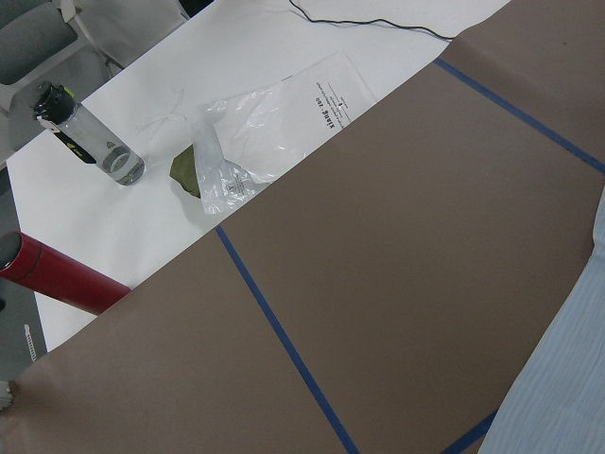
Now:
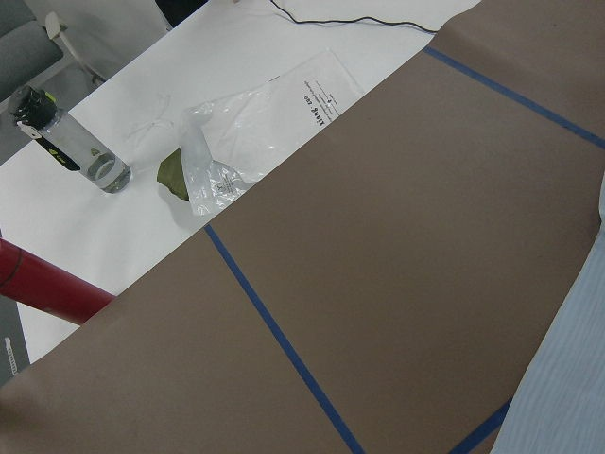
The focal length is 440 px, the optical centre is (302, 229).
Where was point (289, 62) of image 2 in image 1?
[302, 62]
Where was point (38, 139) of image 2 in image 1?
[56, 133]
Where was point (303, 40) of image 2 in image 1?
[317, 39]
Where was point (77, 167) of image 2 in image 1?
[93, 160]
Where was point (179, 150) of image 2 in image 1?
[192, 147]
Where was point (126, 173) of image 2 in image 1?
[139, 166]
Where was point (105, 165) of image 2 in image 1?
[119, 158]
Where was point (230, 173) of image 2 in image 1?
[241, 173]
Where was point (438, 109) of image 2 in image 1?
[445, 123]
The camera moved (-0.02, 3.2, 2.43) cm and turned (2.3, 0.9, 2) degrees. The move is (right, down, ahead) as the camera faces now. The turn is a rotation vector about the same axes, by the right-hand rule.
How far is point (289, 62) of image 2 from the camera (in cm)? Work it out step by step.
In image 1: (302, 62)
Lens distortion: small
With the camera's turn undone = (302, 62) rotated by (-2.3, -0.9, -2) degrees = (290, 82)
Shift in y = 82 - 62 = 20 px
Pixels from centre = 82 - 229 = -147 px
Depth = (focal length * move down - pixels from centre * move ahead) / shift = (440 * 3.2 - (-147) * 2.43) / 20 = (1408 - (-357.21)) / 20 = 1765.21 / 20 = 88.3 cm
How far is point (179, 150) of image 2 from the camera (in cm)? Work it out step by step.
In image 1: (192, 147)
Lens distortion: small
With the camera's turn undone = (192, 147) rotated by (-2.3, -0.9, -2) degrees = (183, 169)
Shift in y = 169 - 150 = 19 px
Pixels from centre = 169 - 229 = -60 px
Depth = (focal length * move down - pixels from centre * move ahead) / shift = (440 * 3.2 - (-60) * 2.43) / 19 = (1408 - (-145.8)) / 19 = 1553.8 / 19 = 81.8 cm
